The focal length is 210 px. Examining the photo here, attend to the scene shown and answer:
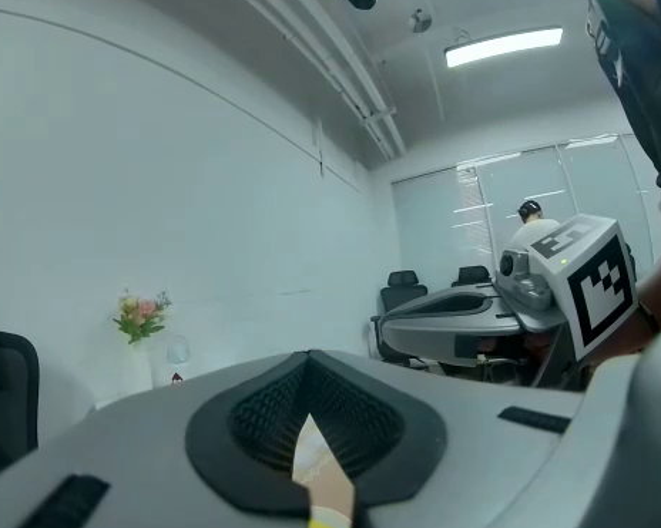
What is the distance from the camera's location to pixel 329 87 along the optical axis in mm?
2236

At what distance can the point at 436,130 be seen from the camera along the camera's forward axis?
2595 millimetres

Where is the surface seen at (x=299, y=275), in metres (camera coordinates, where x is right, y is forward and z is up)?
(-0.201, 1.413, -0.077)

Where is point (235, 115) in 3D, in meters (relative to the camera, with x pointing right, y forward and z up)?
(-0.547, 1.037, 0.886)

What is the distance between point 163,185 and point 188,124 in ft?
1.209

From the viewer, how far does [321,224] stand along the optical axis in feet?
5.621

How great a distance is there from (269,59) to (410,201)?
2376 millimetres

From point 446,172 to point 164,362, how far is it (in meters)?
3.322

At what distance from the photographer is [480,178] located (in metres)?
2.394

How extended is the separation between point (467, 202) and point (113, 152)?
3265 mm

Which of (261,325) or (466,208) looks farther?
(466,208)

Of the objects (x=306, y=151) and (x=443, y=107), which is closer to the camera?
(x=306, y=151)

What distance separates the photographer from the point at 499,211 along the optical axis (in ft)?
7.575

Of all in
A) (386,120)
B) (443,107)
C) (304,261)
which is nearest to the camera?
(304,261)

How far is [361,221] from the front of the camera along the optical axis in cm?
247.6

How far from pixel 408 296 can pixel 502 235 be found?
1404 mm

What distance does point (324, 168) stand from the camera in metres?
1.885

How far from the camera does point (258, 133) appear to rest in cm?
119.6

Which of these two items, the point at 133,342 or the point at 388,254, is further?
the point at 388,254

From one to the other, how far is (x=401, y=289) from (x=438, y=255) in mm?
716

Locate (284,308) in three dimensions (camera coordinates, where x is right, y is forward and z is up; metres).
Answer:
(-0.271, 1.252, -0.266)

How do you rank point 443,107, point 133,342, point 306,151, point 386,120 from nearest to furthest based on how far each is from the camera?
point 133,342
point 306,151
point 386,120
point 443,107

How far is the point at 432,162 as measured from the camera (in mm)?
2668
